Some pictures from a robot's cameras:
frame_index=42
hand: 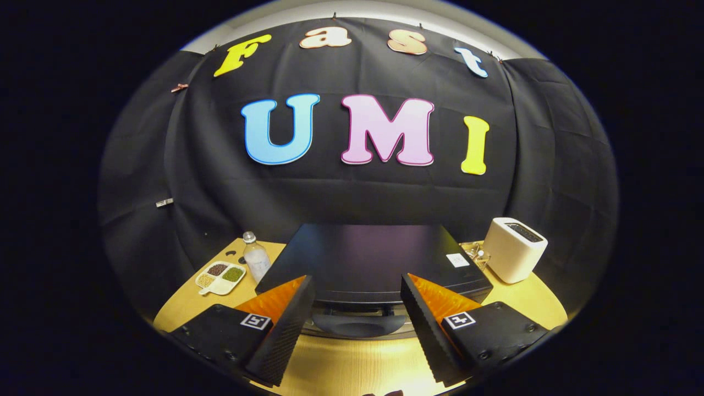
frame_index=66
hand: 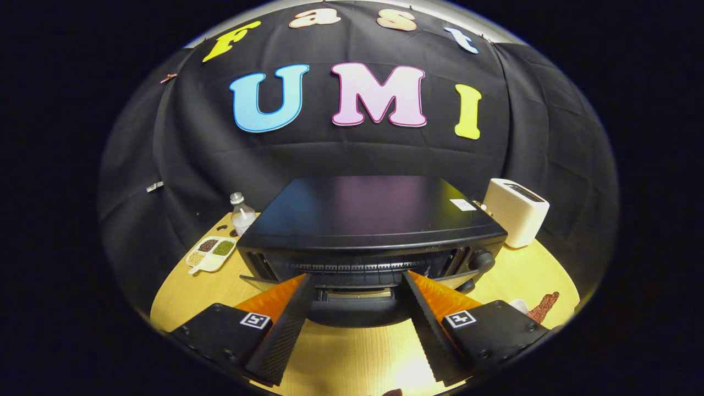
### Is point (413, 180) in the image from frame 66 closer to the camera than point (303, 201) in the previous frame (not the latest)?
yes

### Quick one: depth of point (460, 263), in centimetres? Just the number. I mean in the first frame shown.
23.0

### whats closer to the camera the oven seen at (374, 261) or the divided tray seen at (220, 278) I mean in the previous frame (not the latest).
oven

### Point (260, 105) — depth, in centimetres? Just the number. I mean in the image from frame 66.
50.3

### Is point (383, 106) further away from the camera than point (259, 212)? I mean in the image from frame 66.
no

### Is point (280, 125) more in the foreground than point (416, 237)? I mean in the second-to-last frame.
no

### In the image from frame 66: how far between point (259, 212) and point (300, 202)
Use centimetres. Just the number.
56.8

